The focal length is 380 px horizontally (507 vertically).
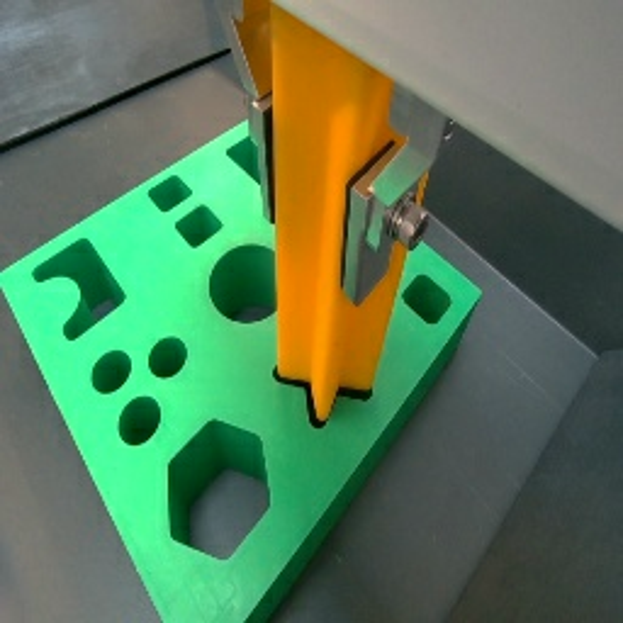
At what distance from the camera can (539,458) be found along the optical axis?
0.251 m

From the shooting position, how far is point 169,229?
0.893 feet

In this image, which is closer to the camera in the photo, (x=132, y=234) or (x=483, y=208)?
(x=132, y=234)

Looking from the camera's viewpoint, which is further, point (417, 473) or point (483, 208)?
point (483, 208)

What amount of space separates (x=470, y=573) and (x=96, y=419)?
0.719 ft

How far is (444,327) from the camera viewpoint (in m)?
0.238

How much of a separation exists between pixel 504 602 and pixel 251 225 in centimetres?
22.7

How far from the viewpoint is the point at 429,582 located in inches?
8.42

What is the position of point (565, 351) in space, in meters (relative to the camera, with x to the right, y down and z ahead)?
(0.204, 0.024, 0.294)

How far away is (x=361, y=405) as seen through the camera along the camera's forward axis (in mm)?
210

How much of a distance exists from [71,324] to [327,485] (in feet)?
0.570

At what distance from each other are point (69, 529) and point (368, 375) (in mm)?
187

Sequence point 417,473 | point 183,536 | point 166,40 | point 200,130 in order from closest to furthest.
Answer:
point 183,536 → point 417,473 → point 200,130 → point 166,40

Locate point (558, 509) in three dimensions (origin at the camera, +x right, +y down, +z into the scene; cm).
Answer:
(14.2, 8.3, 21.0)

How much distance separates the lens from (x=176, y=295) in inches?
9.59

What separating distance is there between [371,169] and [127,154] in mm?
360

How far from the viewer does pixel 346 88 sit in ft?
0.354

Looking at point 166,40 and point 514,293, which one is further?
point 166,40

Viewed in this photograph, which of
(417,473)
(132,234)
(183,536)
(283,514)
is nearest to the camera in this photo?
(283,514)

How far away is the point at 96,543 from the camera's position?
0.218 metres

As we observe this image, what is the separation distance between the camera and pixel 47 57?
0.408 m

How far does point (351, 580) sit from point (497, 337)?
181 millimetres

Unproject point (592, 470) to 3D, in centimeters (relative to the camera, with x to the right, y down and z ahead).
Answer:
(16.6, 6.9, 21.7)
